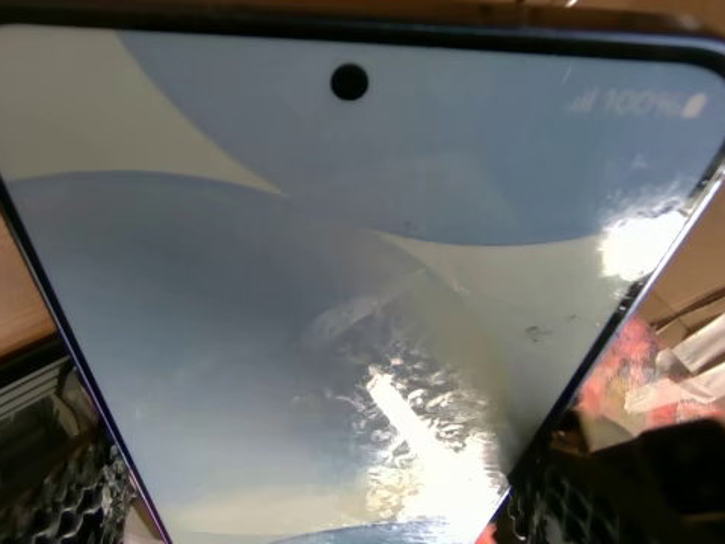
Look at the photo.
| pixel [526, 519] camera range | 0.094 m. |
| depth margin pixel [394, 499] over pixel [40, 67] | 0.054 m. |
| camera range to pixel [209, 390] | 0.075 m. |
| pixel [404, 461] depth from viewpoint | 0.089 m. |
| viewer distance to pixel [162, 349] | 0.068 m. |
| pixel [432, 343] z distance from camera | 0.070 m. |
